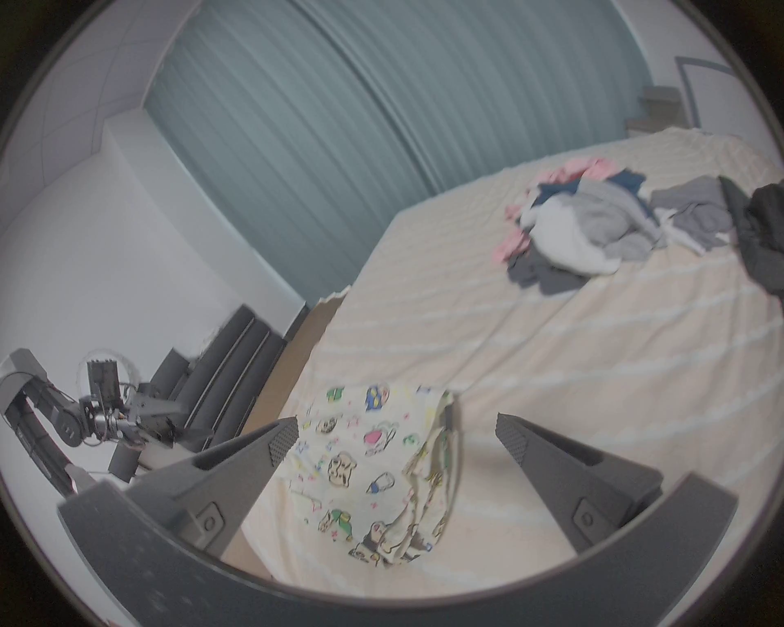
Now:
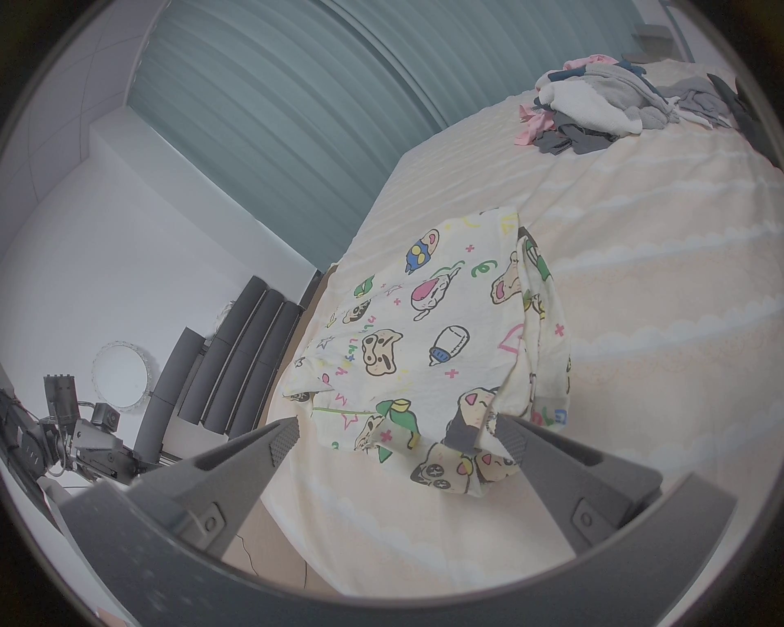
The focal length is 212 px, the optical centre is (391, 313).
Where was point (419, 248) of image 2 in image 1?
[376, 392]
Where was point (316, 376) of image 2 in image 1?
[294, 473]
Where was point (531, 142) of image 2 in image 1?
[505, 261]
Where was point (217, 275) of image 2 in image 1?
[208, 299]
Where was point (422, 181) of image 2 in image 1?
[404, 269]
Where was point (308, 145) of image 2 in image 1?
[310, 188]
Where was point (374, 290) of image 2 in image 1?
[342, 403]
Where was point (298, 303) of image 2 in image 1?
[283, 335]
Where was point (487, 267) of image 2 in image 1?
[413, 441]
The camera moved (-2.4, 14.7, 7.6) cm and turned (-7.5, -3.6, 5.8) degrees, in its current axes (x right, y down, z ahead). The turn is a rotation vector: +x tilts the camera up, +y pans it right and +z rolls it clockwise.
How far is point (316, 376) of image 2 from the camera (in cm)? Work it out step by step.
Same point in image 1: (294, 473)
Lens distortion: too large to triangulate
Estimated depth ≈ 21.7 cm
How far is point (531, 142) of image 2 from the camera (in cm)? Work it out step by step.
Same point in image 1: (505, 261)
Lens distortion: too large to triangulate
Estimated depth ≈ 29.5 cm
